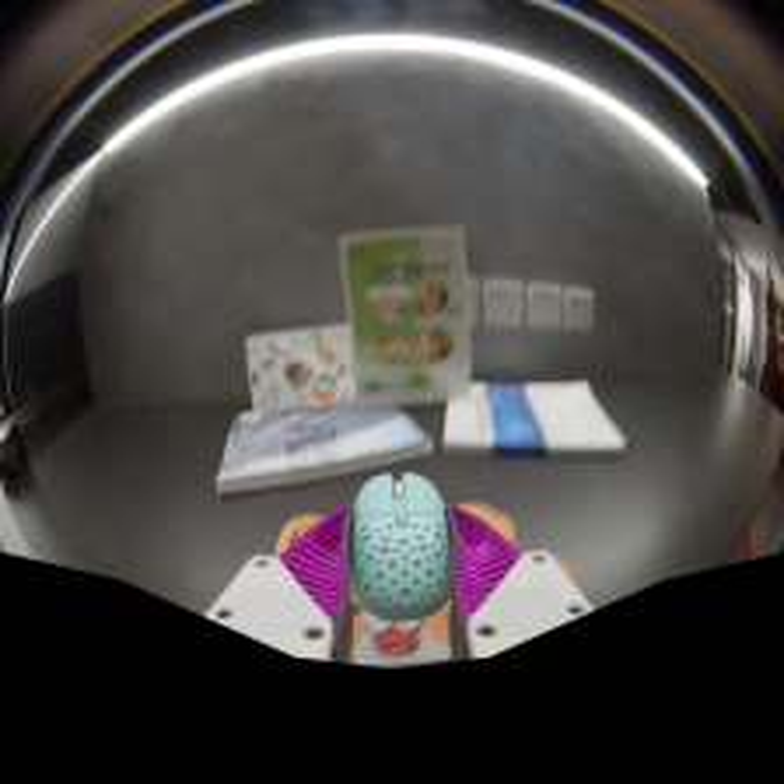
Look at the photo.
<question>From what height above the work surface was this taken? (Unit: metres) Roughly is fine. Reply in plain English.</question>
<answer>The lens's height over the work surface is 0.24 m.</answer>
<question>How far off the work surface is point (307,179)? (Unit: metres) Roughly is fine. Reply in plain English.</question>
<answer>Measured up from the work surface, point (307,179) is at 0.47 m.</answer>
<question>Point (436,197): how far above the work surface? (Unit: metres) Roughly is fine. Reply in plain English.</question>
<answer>Point (436,197) is 0.41 m above the work surface.</answer>
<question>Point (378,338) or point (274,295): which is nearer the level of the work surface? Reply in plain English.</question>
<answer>Of point (378,338) and point (274,295), point (378,338) is lower.</answer>
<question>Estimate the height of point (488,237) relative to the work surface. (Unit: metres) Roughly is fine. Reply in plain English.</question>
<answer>Point (488,237) is 0.33 m above the work surface.</answer>
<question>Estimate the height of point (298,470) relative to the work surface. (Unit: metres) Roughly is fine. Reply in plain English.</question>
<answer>Measured up from the work surface, point (298,470) is at 0.02 m.</answer>
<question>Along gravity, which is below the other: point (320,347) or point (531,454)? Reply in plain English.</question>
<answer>Of point (320,347) and point (531,454), point (531,454) is lower.</answer>
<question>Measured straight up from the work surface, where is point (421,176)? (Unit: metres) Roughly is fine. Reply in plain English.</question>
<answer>Point (421,176) is 0.46 m above the work surface.</answer>
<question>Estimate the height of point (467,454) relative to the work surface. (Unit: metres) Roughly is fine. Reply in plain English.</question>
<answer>Measured up from the work surface, point (467,454) is at 0.00 m.</answer>
